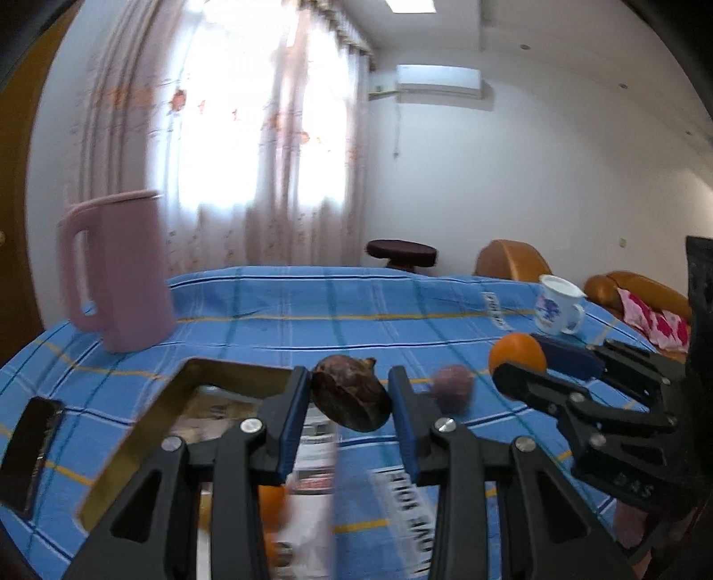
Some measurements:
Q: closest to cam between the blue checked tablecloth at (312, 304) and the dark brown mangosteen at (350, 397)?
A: the dark brown mangosteen
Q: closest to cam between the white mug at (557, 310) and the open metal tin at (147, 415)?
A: the open metal tin
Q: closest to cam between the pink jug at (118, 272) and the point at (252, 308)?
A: the pink jug at (118, 272)
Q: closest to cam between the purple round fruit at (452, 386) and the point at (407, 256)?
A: the purple round fruit at (452, 386)
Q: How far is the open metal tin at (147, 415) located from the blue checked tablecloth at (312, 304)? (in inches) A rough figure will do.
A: 12 inches
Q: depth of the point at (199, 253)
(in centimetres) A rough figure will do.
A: 106 centimetres
